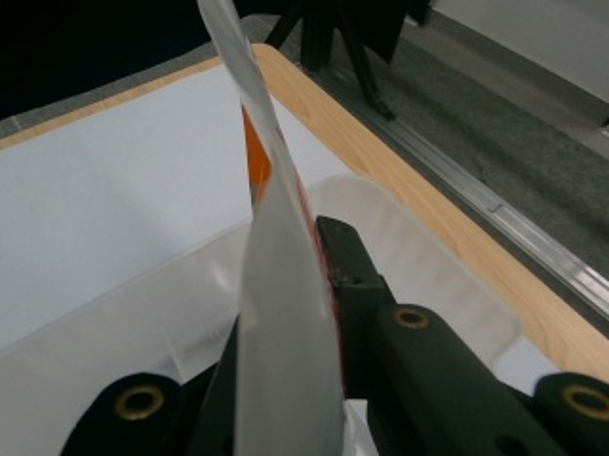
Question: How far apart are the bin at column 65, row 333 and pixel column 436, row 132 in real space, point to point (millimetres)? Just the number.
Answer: 1324

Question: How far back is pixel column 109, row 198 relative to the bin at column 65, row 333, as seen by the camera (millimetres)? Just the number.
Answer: 145

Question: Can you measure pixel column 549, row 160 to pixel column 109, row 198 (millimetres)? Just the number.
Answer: 1334

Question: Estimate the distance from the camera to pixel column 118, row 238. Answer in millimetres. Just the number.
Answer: 316

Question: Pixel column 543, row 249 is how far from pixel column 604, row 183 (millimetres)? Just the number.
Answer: 344

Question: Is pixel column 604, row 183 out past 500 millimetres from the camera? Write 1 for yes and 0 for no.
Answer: 1

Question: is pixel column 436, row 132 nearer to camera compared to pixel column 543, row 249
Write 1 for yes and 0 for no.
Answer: 0

